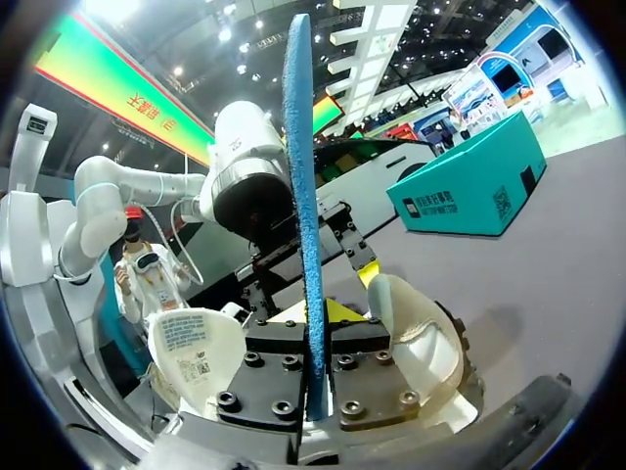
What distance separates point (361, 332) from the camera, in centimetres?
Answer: 7.7 cm
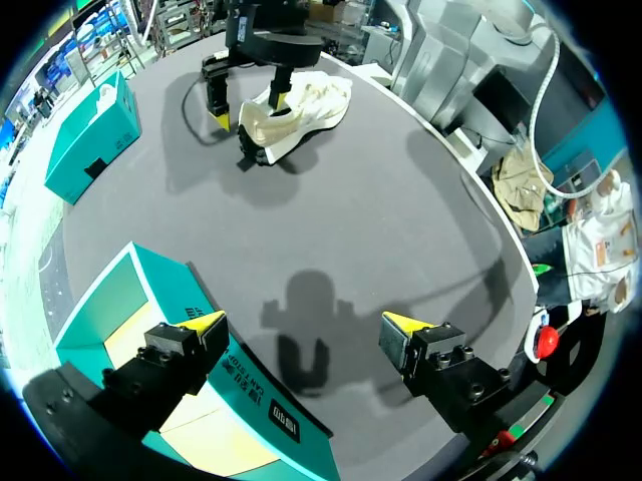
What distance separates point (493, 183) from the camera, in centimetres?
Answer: 92.4 cm
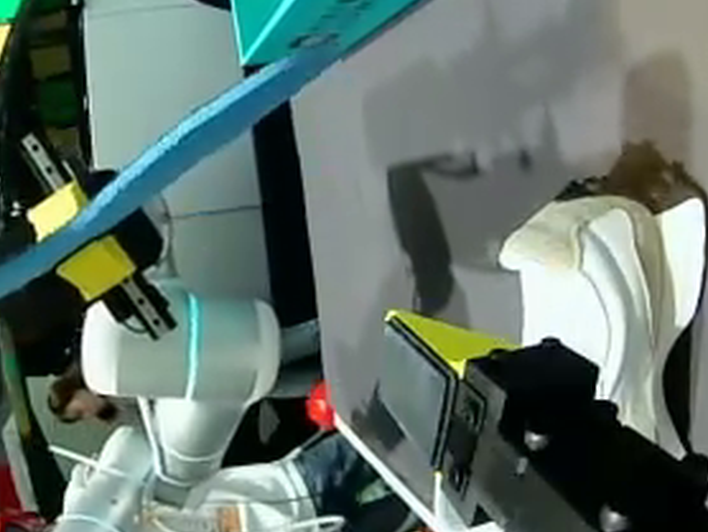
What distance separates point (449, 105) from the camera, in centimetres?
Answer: 50.0 cm
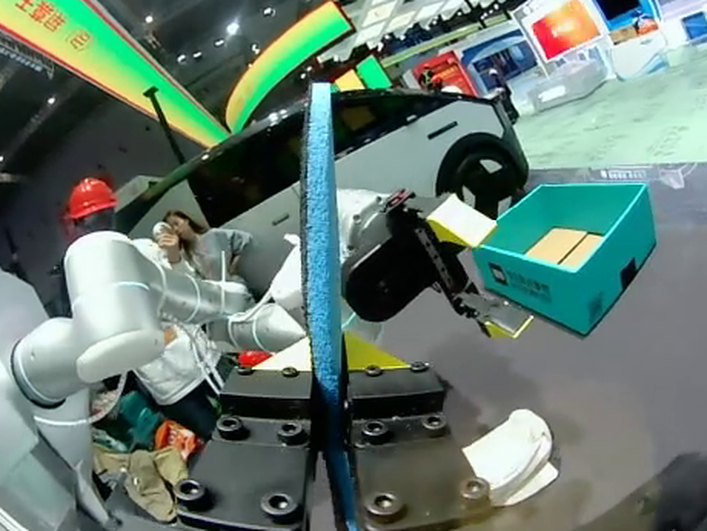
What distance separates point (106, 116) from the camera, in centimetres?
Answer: 495.6 cm
